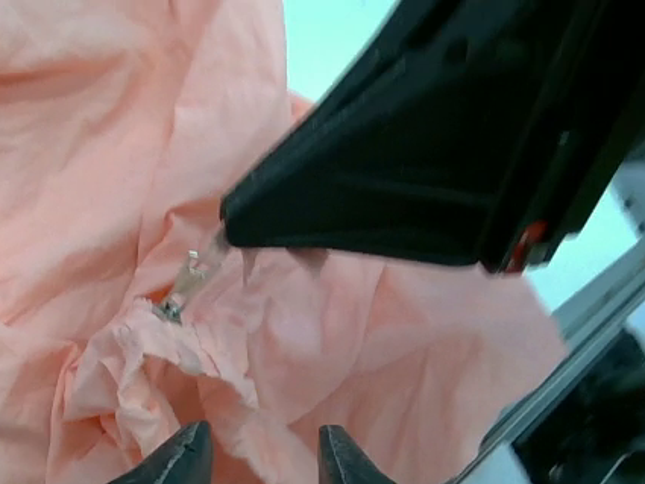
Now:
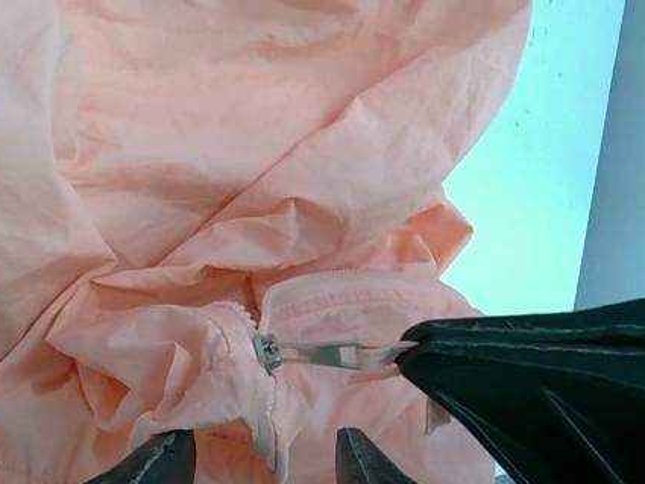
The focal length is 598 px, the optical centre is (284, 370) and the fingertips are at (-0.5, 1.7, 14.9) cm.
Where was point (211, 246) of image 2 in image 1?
[135, 286]
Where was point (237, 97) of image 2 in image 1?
[94, 178]
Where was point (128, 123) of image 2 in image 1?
[21, 254]
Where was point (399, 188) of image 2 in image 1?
[248, 139]
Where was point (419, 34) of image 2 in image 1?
[190, 21]
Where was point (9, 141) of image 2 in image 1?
out of view
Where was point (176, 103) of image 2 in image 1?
[52, 216]
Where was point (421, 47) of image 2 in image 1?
[197, 31]
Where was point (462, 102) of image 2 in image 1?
[249, 42]
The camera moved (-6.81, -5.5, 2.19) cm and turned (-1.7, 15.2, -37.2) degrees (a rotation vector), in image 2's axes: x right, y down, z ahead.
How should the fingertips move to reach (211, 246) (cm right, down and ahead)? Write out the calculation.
Same point in image 1: (135, 286)
Lens distortion: small
Without the rotation = (135, 286) rotated by (1.7, -15.2, 37.2) degrees = (60, 127)
Parallax in x = 60 - 211 = -151 px
Pixels from centre = 60 - 284 = -224 px
Depth = (focal length × move right - pixels from centre × move ahead) / parallax = (598 × (-6.81) - (-224) × 2.19) / (-151) = (-4072.38 - (-490.56)) / (-151) = -3581.82 / (-151) = 23.7 cm
Right of the camera = (x - centre x) × depth / focal length = (211 - 284) × 23.7 / 598 = -2.9 cm
Down from the camera = (y - centre y) × depth / focal length = (246 - 370) × 23.7 / 598 = -4.9 cm
Offset = (right, down, depth) - fingertips = (-2.9, -4.9, 23.7) - (-0.5, 1.7, 14.9) = (-2.4, -6.6, 8.8) cm
Between the fingers? no
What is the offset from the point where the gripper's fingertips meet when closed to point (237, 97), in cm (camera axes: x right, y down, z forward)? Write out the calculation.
Same point in image 1: (94, 178)
Lens distortion: small
Without the rotation = (94, 178) rotated by (1.7, -15.2, 37.2) degrees = (96, 3)
Parallax in x = 96 - 237 = -141 px
Pixels from centre = 96 - 284 = -188 px
Depth = (focal length × move right - pixels from centre × move ahead) / parallax = (598 × (-6.81) - (-188) × 2.19) / (-141) = (-4072.38 - (-411.72)) / (-141) = -3660.66 / (-141) = 26.0 cm
Right of the camera = (x - centre x) × depth / focal length = (237 - 284) × 26.0 / 598 = -2.0 cm
Down from the camera = (y - centre y) × depth / focal length = (97 - 370) × 26.0 / 598 = -11.9 cm
Offset = (right, down, depth) - fingertips = (-2.0, -11.9, 26.0) - (-0.5, 1.7, 14.9) = (-1.5, -13.6, 11.1) cm
Between the fingers? no
